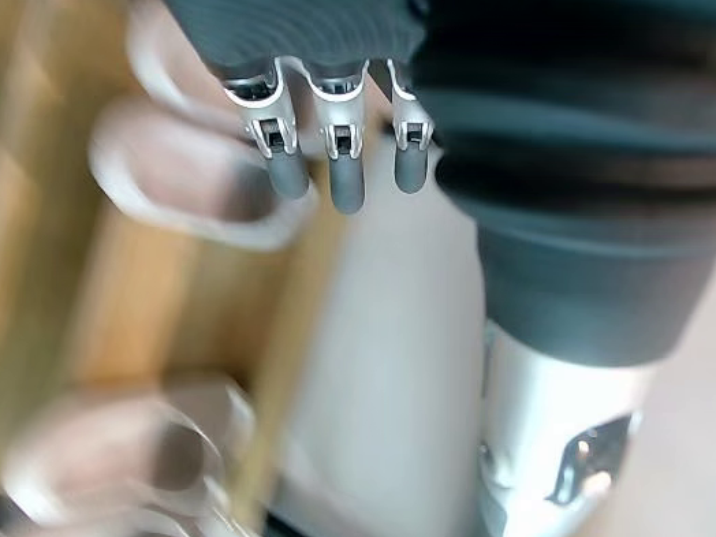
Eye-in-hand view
Prompt: Which has the larger depth value, the surface at (604, 410) or the surface at (4, 222)?
Response: the surface at (4, 222)

Prompt: What's the as-the-crow-flies distance from the surface at (548, 309) to the surface at (646, 350)? (in inches)
Response: 1.1 inches

Prompt: Identify whichever of the surface at (646, 350) and the surface at (522, 152) lies farther from the camera.
Response: the surface at (646, 350)

Prompt: Estimate how far from the lens the surface at (548, 309) is. (in inches)
Response: 4.0 inches

Prompt: Determine whether the surface at (146, 198) or the surface at (569, 148) is closer to the camera.
Response: the surface at (569, 148)

Prompt: how far is the surface at (4, 222) from the surface at (146, 198) in real life
(in inches)
Response: 8.2 inches

